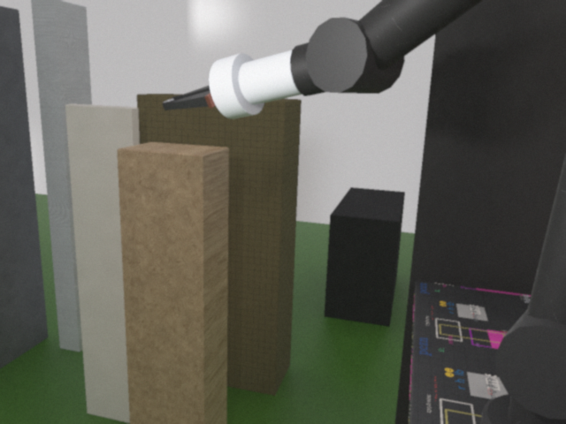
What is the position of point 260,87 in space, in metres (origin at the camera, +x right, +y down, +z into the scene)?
(-0.028, -0.153, 0.614)

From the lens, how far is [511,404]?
45.6 centimetres

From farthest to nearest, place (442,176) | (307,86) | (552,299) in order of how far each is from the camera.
(442,176), (307,86), (552,299)

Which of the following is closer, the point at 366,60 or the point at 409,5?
the point at 409,5

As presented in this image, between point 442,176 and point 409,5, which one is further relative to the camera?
point 442,176

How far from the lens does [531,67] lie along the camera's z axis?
761 millimetres

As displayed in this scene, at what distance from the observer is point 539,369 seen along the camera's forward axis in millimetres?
407

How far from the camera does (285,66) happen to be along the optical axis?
0.59 metres

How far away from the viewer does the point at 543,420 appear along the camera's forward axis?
16.74 inches

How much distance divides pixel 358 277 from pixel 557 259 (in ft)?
7.57

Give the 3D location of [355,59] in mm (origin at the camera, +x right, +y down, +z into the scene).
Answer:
(76, -161, 527)

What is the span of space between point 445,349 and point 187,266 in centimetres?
89.7

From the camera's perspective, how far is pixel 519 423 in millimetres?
443

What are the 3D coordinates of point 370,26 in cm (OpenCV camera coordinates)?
(9.0, -19.2, 51.6)

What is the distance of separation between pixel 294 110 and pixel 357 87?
1388mm

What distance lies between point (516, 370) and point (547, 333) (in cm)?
4.5

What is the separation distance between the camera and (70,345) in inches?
92.17

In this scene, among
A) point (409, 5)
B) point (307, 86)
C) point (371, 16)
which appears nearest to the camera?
point (409, 5)

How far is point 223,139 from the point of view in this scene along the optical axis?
6.104 feet

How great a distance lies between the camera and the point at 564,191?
394 millimetres

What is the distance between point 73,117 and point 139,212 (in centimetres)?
46.6

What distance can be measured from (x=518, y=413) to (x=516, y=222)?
1.456ft
